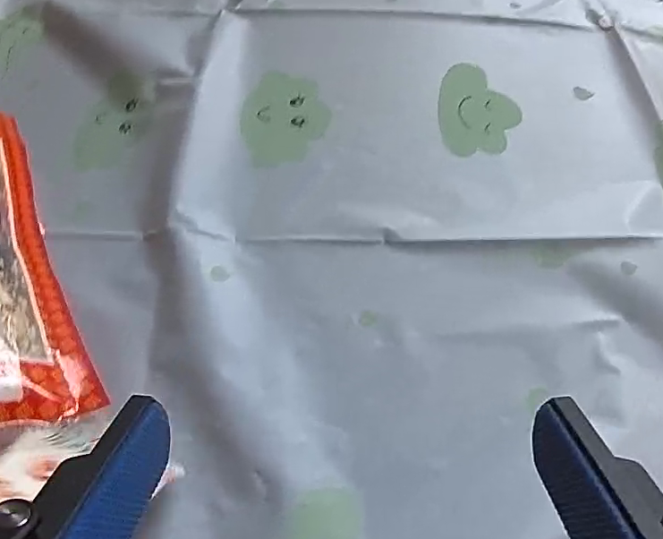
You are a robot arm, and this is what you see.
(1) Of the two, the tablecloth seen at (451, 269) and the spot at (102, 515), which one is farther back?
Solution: The tablecloth seen at (451, 269).
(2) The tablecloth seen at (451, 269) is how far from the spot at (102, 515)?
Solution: 168 millimetres.
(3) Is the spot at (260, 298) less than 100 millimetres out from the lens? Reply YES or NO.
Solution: NO.
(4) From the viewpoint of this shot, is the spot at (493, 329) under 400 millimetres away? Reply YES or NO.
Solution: YES.
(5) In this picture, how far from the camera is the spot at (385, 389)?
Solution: 194 millimetres.
